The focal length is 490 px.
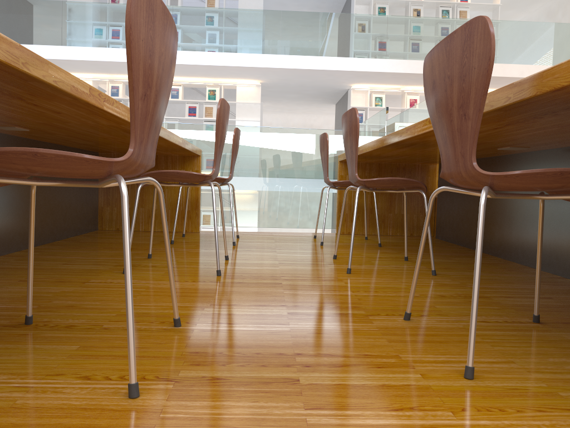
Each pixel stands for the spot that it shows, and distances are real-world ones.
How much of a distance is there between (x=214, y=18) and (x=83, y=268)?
285 inches

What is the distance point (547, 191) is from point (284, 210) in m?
2.62

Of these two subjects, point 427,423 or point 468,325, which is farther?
point 468,325

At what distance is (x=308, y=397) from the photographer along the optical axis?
32.8 inches

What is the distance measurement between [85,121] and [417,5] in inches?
369

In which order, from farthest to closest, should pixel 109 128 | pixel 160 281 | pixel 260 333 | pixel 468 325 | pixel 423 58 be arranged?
pixel 423 58 → pixel 109 128 → pixel 160 281 → pixel 468 325 → pixel 260 333

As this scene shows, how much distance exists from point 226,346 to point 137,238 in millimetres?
2207

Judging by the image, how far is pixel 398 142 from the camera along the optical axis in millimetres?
2152

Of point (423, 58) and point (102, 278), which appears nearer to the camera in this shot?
point (102, 278)

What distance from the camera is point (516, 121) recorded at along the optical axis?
141 centimetres

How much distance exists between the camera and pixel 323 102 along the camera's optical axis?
37.9 ft

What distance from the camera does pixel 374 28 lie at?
27.6ft

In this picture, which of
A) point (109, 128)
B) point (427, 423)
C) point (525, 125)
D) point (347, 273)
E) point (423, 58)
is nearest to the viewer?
point (427, 423)

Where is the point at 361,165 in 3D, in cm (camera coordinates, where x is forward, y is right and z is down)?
(378, 59, -37)

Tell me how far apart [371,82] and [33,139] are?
755 centimetres

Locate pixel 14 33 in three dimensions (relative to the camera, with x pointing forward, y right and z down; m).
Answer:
(8.18, -4.49, -2.98)

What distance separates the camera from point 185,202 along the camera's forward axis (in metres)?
3.58

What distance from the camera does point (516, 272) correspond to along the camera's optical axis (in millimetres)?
2199

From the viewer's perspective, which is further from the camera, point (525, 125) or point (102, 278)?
point (102, 278)

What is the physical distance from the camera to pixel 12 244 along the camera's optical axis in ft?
7.71

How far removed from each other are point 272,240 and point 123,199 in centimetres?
240

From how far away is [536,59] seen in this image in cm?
857

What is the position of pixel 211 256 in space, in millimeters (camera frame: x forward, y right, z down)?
(2441, -365, 208)
